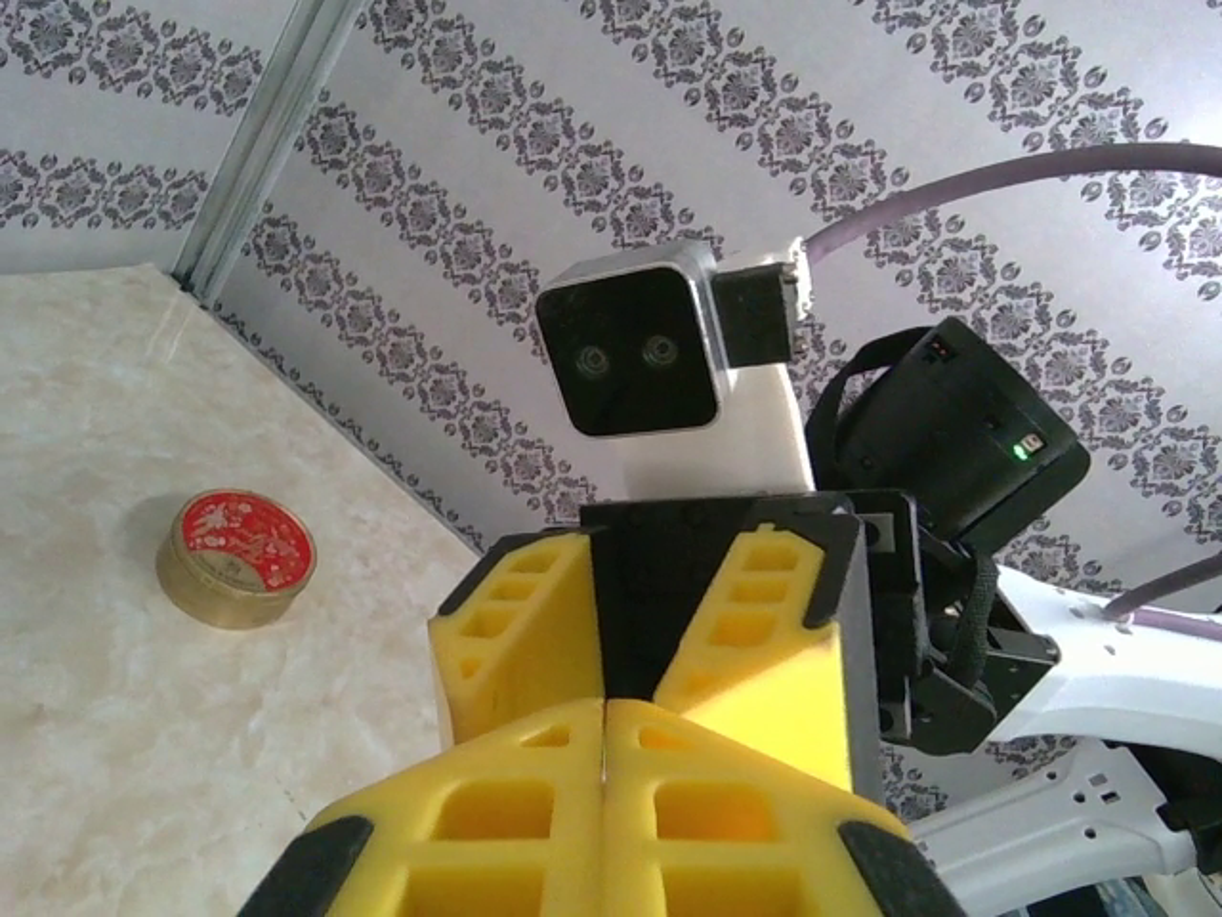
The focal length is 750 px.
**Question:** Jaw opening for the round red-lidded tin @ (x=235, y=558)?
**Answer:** 9.1 centimeters

